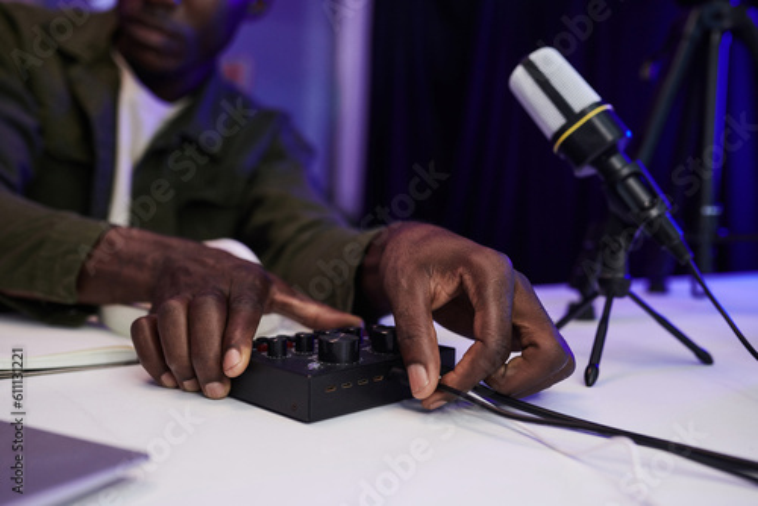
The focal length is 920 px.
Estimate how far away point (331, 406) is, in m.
0.50
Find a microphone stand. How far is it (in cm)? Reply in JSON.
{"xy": [617, 288], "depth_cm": 65.4}
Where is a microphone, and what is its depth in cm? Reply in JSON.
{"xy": [595, 143], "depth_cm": 61.6}
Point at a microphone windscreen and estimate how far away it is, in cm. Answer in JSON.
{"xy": [551, 90], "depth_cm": 62.0}
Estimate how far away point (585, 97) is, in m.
0.62
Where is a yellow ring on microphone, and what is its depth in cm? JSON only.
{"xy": [579, 124], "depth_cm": 61.4}
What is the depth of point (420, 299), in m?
0.53
